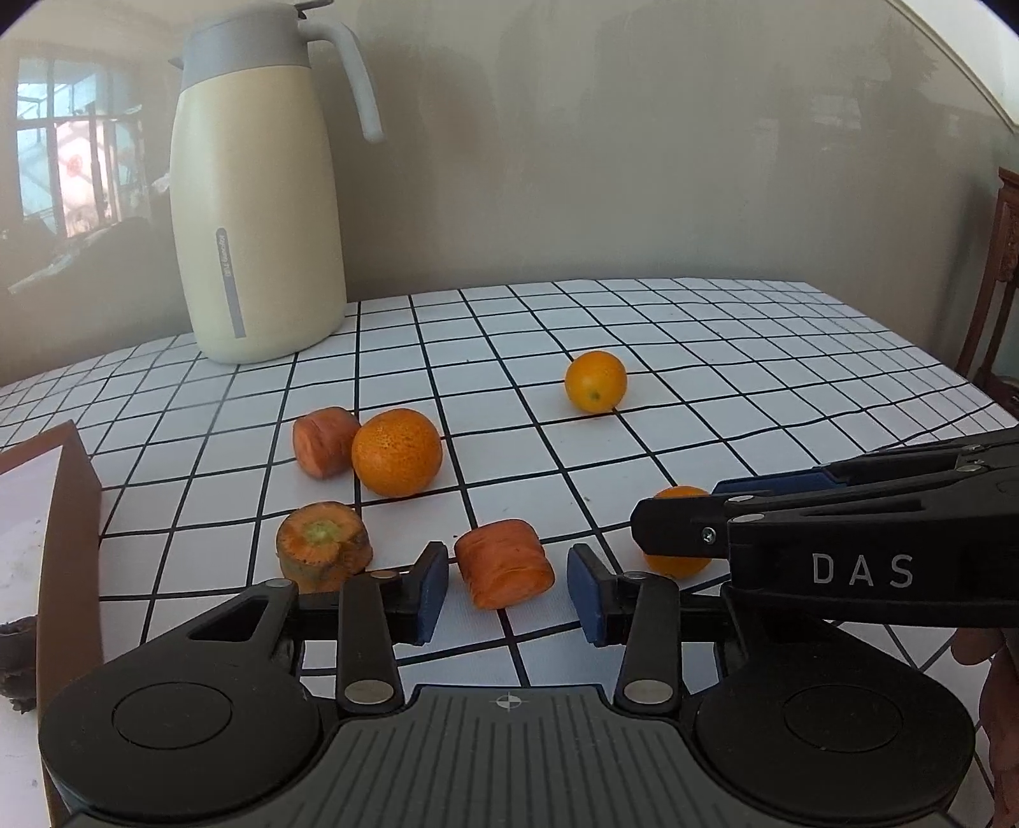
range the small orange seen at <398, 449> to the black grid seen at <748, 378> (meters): 0.25
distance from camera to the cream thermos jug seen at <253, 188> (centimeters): 25
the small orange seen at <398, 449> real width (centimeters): 4
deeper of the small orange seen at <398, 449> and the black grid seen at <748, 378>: black grid
